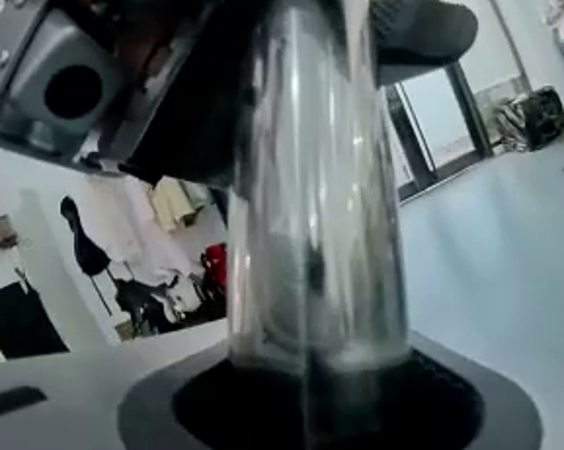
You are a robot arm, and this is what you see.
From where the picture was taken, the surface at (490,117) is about 2.52 m away.
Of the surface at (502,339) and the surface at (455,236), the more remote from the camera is the surface at (455,236).
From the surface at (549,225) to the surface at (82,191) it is 2.91 m.
